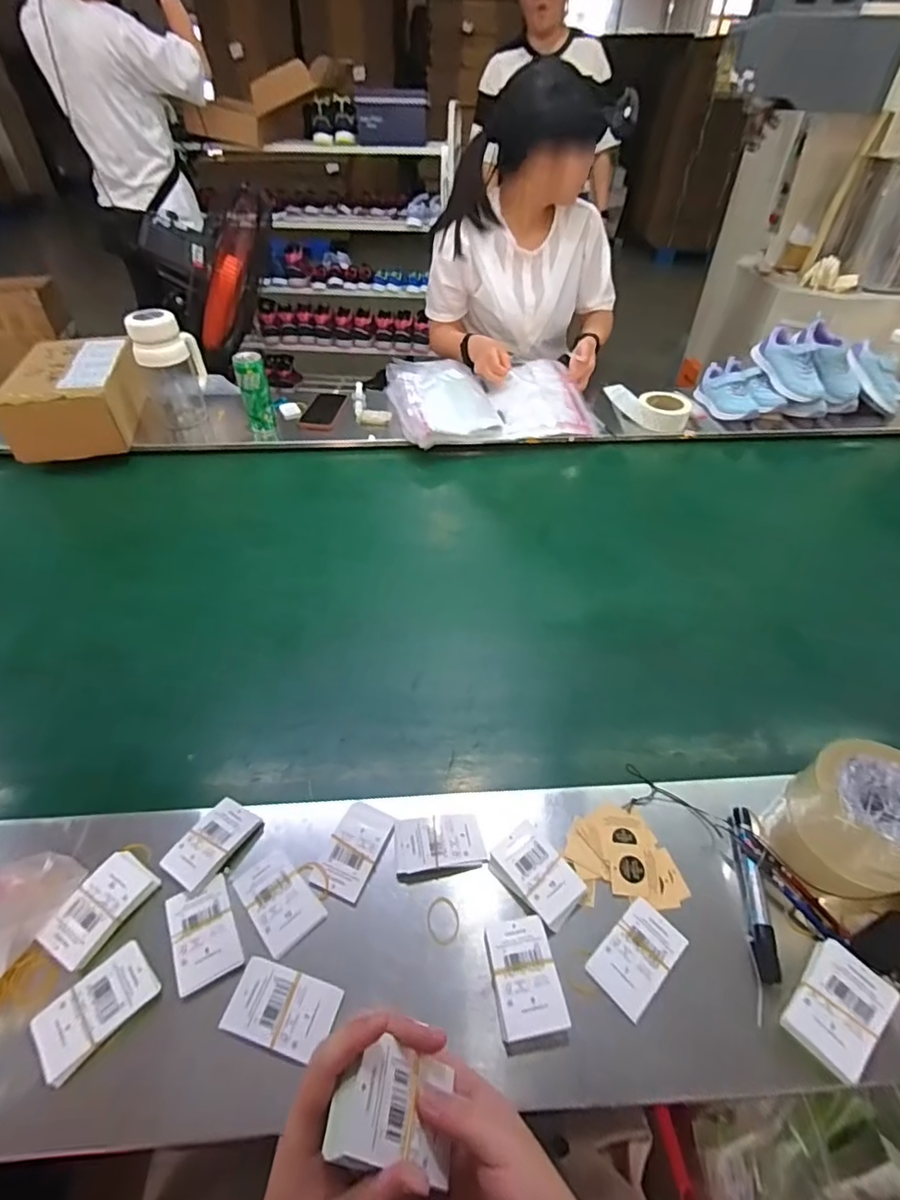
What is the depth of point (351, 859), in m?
0.503
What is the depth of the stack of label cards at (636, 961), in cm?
44.6
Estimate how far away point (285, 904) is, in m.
0.473
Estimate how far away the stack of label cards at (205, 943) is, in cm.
45.5
